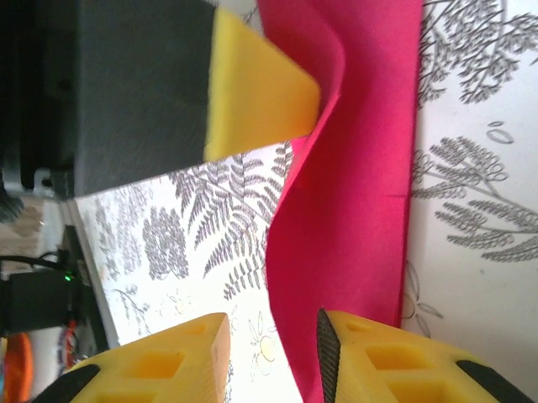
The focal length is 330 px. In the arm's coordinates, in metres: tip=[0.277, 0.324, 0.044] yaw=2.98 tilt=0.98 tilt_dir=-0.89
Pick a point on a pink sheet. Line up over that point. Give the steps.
Pink sheet: pixel (339, 230)
Where the gripper would land: (331, 313)
Error right in the image ≈ 0.005 m
Error up in the image ≈ 0.028 m
Image right, in the arm's axes = (cos(yaw), sin(yaw)) = (cos(2.98), sin(2.98)) = (-0.987, 0.161)
Image up, in the arm's axes = (-sin(yaw), cos(yaw)) = (-0.161, -0.987)
Move = error right × image right + error up × image up = 0.005 × (-0.987, 0.161) + 0.028 × (-0.161, -0.987) = (-0.009, -0.027) m
Goal = tip + move = (0.277, 0.324) + (-0.009, -0.027) = (0.268, 0.297) m
Distance to move = √((-0.009)² + (-0.027)²) = 0.028 m
Lined up to begin with (within 0.02 m)? 0.028 ≥ 0.02, so no
